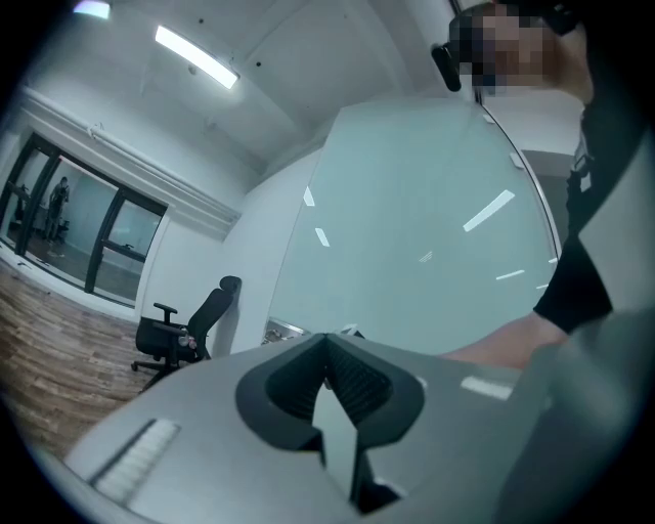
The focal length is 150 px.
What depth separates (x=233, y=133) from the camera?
1887 millimetres

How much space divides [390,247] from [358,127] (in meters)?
0.64

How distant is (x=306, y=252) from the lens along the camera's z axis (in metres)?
0.49

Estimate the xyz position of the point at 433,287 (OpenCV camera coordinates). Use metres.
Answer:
(0.251, 0.063, 0.321)

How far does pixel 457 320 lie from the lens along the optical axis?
0.907 ft

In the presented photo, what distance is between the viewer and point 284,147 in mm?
2158

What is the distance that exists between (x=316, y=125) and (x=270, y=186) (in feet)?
3.90

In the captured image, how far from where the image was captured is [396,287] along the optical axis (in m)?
0.35

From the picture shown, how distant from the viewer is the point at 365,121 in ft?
1.95

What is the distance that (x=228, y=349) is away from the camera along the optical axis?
1112 mm

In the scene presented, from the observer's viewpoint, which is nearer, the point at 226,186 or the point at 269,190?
the point at 269,190

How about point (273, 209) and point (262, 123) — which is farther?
point (262, 123)

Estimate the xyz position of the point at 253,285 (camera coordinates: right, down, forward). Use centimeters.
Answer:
(-59.7, 20.0, 117.2)

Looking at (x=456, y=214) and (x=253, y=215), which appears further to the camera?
(x=253, y=215)

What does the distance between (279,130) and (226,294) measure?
2.35 metres

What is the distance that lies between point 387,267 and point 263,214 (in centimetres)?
148.1

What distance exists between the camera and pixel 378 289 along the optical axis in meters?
0.37

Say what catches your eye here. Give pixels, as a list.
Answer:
- glass door [429, 236]
